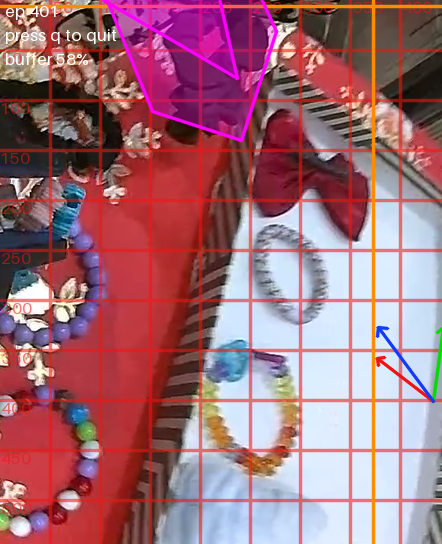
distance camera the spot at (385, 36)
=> 1419 mm.
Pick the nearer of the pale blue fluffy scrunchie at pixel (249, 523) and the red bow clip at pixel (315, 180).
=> The pale blue fluffy scrunchie.
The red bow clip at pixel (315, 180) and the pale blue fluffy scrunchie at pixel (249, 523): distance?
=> 221 mm.
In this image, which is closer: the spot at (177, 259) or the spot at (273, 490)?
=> The spot at (273, 490).
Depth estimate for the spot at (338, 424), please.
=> 312 mm.
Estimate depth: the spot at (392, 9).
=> 1463 mm.
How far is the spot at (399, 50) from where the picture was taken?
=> 1298 mm.
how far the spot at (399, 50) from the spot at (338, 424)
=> 1296 mm.
